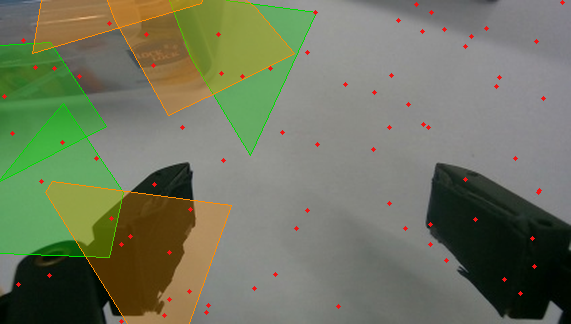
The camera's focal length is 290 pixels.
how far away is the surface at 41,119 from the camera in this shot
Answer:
19 centimeters
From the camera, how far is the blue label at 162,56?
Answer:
17 centimeters
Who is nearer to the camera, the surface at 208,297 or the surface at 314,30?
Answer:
The surface at 208,297
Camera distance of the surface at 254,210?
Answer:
15 centimeters
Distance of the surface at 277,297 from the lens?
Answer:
13 centimeters
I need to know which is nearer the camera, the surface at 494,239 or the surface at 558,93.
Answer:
The surface at 494,239
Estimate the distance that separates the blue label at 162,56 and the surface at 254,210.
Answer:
10 centimeters
